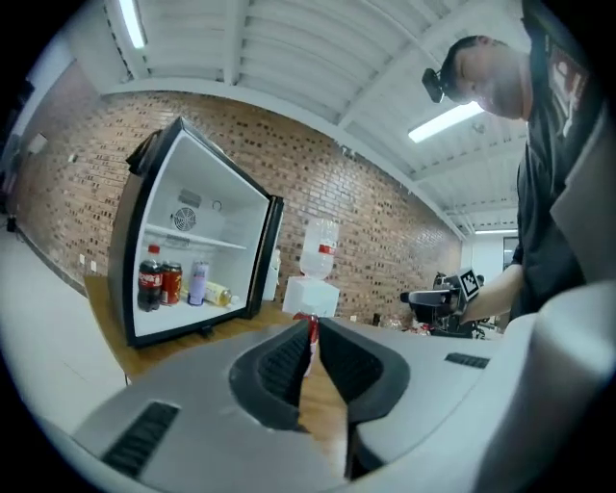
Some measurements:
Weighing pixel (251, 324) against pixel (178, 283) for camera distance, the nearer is pixel (178, 283).
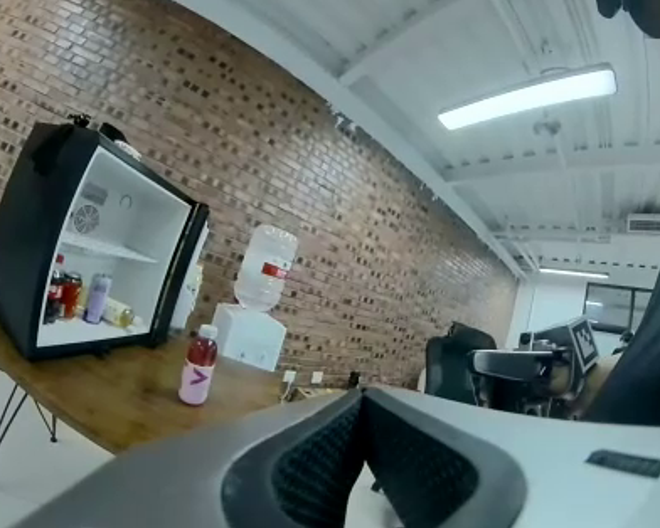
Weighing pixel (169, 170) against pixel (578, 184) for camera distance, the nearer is pixel (169, 170).
